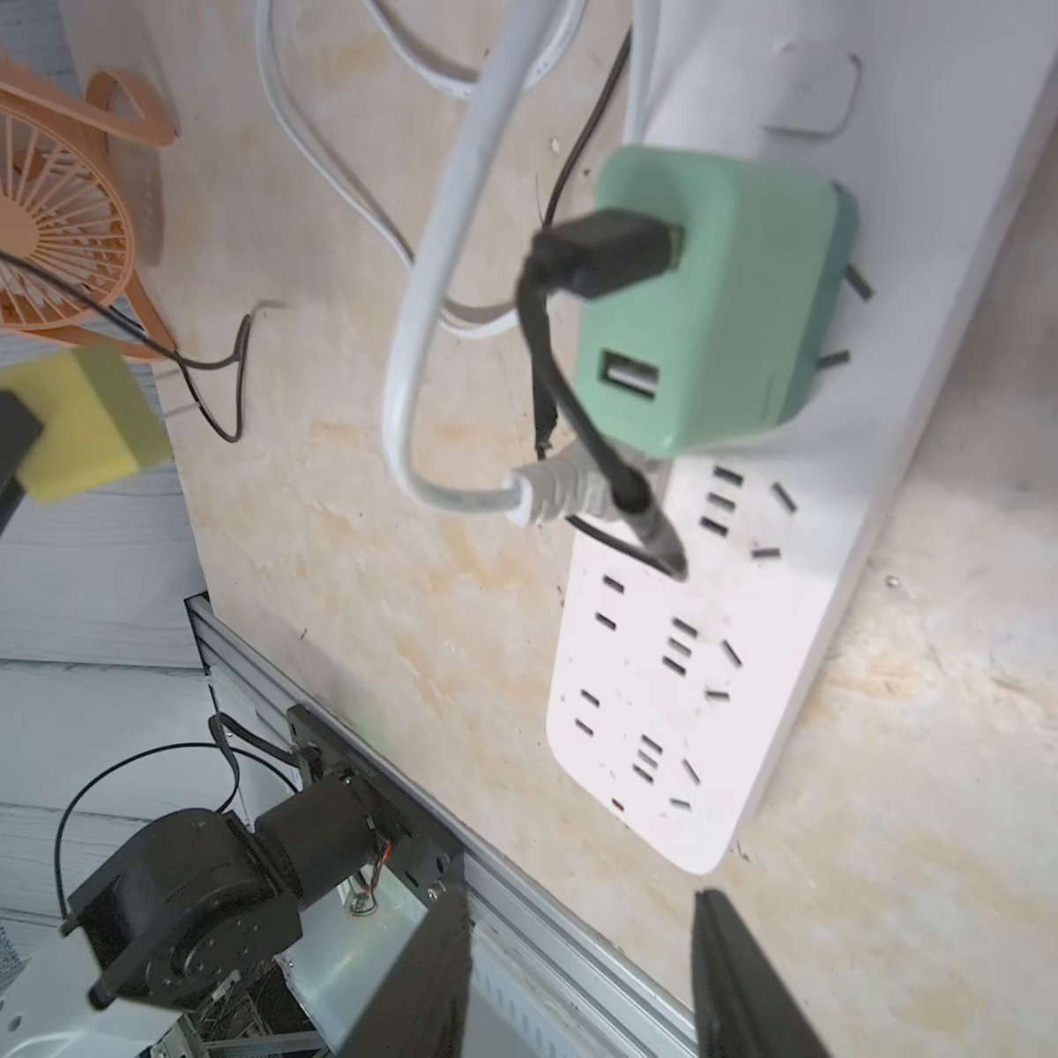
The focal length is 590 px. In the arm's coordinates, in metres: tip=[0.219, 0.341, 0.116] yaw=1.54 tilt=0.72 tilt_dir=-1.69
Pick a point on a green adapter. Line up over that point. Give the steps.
Green adapter: pixel (701, 346)
Going straight down, the gripper lands at: (781, 676)
Error right in the picture ≈ -0.003 m
Error up in the picture ≈ 0.075 m
Picture right, in the arm's axes = (cos(yaw), sin(yaw)) = (cos(1.54), sin(1.54)) = (0.031, 1.000)
Picture up, in the arm's axes = (-sin(yaw), cos(yaw)) = (-1.000, 0.031)
Move = error right * picture right + error up * picture up = -0.003 * (0.031, 1.000) + 0.075 * (-1.000, 0.031) = (-0.075, -0.001) m
Goal = tip + move = (0.219, 0.341) + (-0.075, -0.001) = (0.144, 0.340) m
Distance to move = sqrt((-0.075)^2 + (-0.001)^2) = 0.075 m
Already lined up (within 0.02 m)? 0.075 >= 0.02, so no
